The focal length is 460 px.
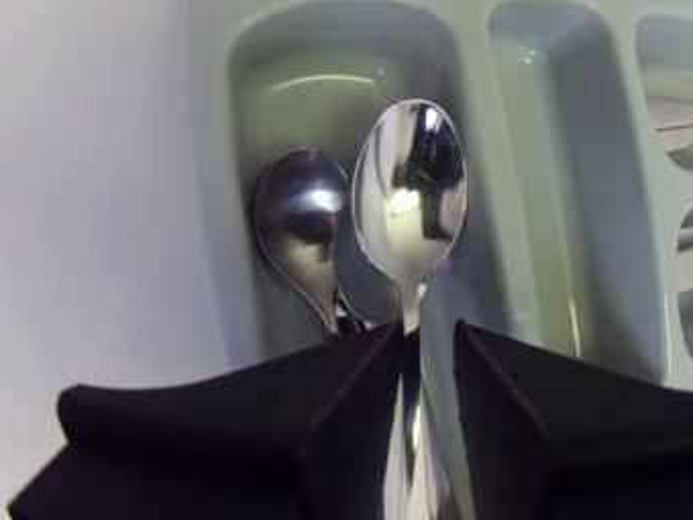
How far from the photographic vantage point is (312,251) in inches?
4.80

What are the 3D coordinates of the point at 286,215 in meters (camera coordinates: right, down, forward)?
(-0.016, -0.011, 0.120)

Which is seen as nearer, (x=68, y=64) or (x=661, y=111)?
(x=68, y=64)

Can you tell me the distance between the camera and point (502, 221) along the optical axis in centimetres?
10.6

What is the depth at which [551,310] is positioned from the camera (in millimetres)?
141

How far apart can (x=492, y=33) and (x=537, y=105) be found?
0.105ft

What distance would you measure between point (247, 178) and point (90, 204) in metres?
0.052

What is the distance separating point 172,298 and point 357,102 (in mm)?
81

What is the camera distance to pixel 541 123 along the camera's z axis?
0.448 feet

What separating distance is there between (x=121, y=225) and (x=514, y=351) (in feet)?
0.371

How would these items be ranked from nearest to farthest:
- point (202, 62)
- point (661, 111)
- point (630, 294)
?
point (202, 62) → point (630, 294) → point (661, 111)

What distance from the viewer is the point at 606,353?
13.3 cm

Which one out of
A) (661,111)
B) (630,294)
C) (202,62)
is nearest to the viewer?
(202,62)

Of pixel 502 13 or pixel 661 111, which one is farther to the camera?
pixel 661 111

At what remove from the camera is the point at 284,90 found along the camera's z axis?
5.16 inches

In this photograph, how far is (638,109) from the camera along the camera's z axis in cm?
10.8

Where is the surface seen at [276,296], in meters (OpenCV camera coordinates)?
(-0.020, 0.010, 0.129)

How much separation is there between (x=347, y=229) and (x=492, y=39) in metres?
0.071

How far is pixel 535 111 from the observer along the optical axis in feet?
0.447

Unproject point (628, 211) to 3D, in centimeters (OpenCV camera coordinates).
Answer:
(8.1, -1.3, 11.6)

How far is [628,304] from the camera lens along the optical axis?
0.122 m

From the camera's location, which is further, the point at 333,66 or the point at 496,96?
the point at 333,66

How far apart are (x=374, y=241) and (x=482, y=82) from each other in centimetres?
4.7
